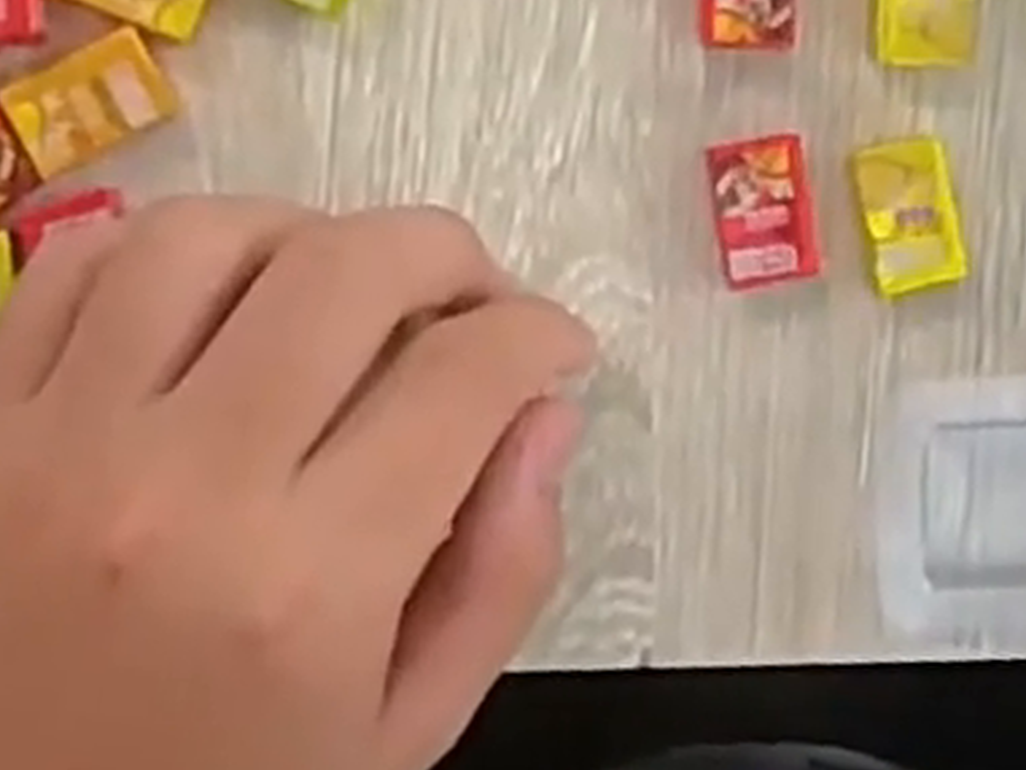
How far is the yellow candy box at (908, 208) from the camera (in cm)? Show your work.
Edge pixels: (896, 138), (923, 295)
Physical size: about 2.9 cm
Apparent size = sqrt((923 - 896)^2 + (295 - 138)^2) = 159 px
Focal length: about 1660 px
Distance = focal length * physical size / apparent size = 1660 * 2.9 / 159 = 30.3 cm
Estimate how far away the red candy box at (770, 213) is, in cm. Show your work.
Edge pixels: (751, 137), (775, 289)
Physical size: about 2.8 cm
Apparent size = sqrt((775 - 751)^2 + (289 - 137)^2) = 154 px
Distance = focal length * physical size / apparent size = 1660 * 2.8 / 154 = 30.2 cm
